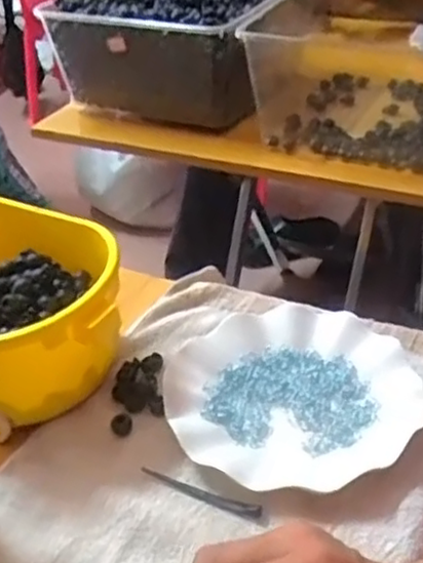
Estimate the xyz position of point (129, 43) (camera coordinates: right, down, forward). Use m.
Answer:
(-0.103, -0.298, 0.925)

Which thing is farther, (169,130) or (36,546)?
(169,130)

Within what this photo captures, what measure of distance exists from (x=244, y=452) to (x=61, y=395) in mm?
140

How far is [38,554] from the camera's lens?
444 mm

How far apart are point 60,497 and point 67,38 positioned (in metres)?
0.68

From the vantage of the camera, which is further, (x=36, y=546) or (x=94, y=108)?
(x=94, y=108)

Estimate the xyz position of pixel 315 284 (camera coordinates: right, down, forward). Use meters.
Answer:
(0.221, 0.008, 1.509)

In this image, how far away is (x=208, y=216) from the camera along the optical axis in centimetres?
136.1

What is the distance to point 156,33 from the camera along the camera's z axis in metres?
0.89

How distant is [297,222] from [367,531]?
1068mm

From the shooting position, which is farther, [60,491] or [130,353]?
[130,353]

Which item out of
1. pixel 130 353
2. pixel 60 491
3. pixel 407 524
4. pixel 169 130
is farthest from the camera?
pixel 169 130

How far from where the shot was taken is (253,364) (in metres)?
0.56

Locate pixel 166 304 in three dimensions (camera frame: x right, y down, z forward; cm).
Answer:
(-4.0, 2.1, 63.5)

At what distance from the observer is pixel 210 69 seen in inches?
35.32

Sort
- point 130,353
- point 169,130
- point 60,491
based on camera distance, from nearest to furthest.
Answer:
point 60,491 → point 130,353 → point 169,130

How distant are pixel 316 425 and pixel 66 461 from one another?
0.18 metres

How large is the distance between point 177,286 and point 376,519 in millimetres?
309

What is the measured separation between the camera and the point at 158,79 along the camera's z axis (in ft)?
3.15

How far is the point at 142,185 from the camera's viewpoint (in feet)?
5.31

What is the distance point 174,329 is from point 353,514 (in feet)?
0.80

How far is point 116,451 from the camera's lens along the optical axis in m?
0.51

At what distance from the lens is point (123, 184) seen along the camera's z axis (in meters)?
1.65
